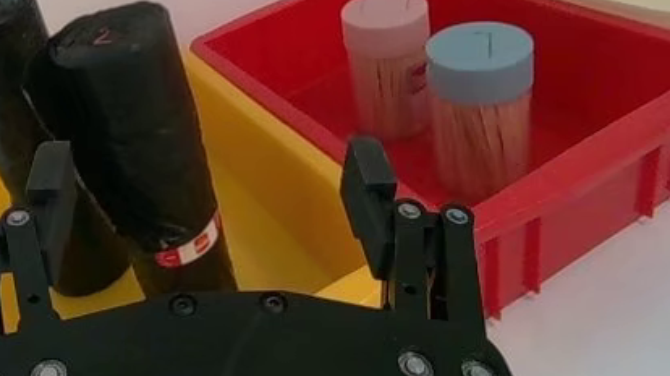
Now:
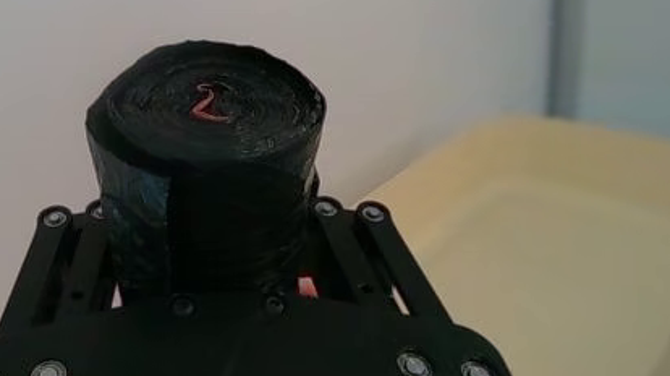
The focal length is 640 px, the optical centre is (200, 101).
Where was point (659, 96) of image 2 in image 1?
out of view
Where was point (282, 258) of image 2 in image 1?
on the gripper
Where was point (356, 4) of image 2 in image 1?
out of view
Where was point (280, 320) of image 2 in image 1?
on the gripper
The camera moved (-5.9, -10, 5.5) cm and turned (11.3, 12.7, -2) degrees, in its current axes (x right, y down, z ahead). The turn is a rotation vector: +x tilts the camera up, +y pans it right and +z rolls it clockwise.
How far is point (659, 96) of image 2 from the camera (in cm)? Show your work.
Same point in image 1: out of view, so can't triangulate
Depth ≈ 80.7 cm
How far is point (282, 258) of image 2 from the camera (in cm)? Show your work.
Same point in image 1: it moves with the camera, so can't triangulate
Depth ≈ 13.6 cm
